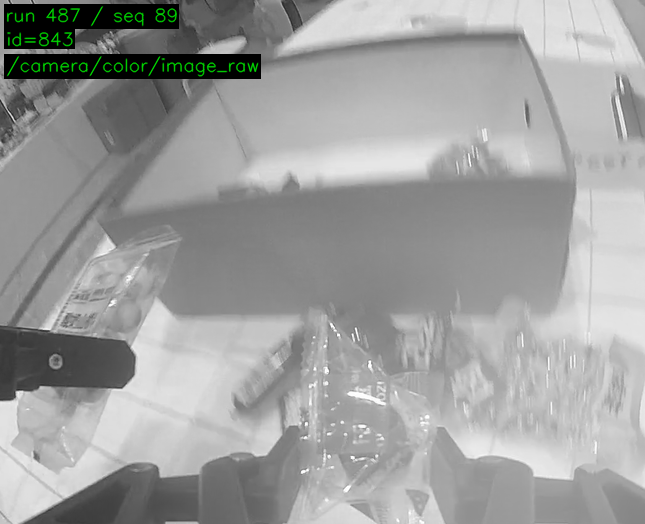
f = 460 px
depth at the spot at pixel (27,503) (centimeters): 28
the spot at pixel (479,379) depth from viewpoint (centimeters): 24
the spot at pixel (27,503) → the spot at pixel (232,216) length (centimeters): 29
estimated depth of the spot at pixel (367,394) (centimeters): 12
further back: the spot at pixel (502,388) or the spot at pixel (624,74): spot at pixel (624,74)
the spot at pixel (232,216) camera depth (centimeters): 26
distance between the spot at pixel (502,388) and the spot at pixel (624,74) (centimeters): 48
